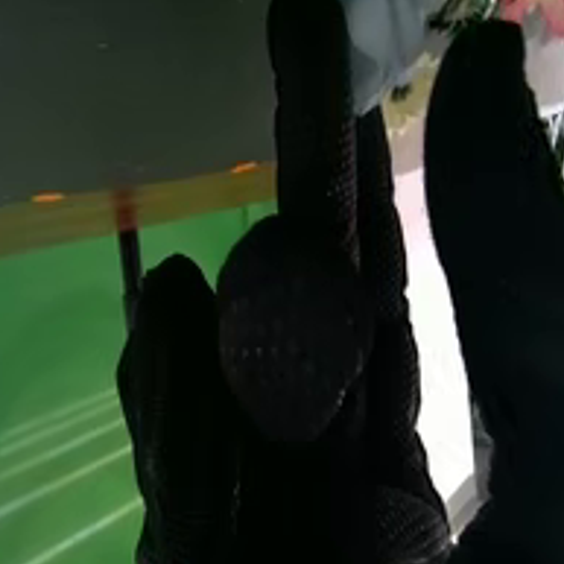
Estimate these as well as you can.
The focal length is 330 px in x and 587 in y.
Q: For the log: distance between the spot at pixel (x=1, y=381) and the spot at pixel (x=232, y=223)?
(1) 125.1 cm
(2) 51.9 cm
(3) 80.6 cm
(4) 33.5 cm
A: 3
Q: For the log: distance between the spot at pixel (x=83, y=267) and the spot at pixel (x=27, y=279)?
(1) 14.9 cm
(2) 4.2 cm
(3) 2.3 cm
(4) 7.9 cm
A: 1
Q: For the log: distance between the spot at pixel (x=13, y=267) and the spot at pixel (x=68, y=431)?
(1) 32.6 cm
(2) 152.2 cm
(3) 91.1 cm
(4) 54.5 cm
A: 1
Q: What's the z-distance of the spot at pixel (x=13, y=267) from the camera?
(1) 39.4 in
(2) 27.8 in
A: 1
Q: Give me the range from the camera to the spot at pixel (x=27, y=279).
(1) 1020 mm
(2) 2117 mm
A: 1
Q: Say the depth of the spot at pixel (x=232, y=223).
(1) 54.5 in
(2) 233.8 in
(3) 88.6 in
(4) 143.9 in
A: 1
